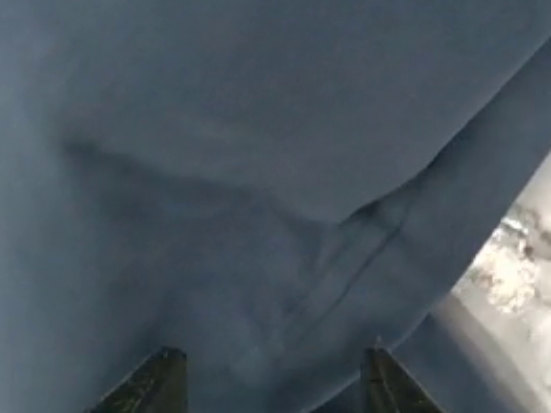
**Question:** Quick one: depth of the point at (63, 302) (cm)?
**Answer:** 15.0 cm

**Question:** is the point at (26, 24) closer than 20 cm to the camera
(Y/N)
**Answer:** Y

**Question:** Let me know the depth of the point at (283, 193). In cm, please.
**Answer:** 14.8 cm

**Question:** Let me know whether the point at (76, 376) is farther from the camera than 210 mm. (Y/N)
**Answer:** N

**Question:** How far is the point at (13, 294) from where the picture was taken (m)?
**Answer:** 0.152 m

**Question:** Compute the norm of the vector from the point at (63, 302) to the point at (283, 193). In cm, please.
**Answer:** 4.5 cm

